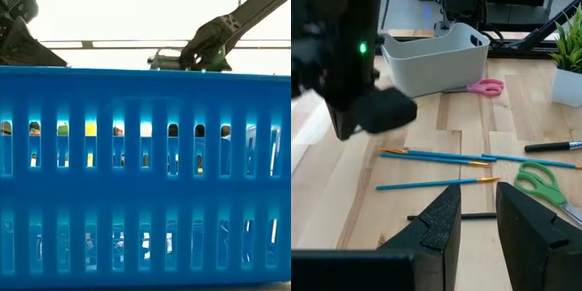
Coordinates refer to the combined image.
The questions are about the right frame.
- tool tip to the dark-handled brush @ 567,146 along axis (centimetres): 27.5
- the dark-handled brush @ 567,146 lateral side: right
